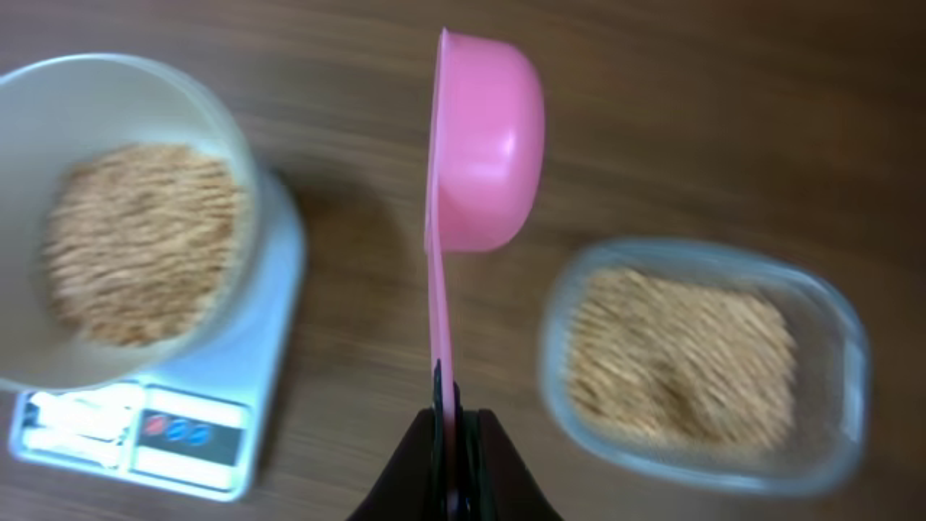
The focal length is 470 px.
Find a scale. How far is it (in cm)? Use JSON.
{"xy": [162, 431], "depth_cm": 28.8}
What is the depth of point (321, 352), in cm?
31.2
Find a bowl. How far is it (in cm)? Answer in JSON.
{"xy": [805, 468], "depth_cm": 23.5}
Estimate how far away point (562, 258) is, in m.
0.32
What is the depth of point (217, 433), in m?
0.29
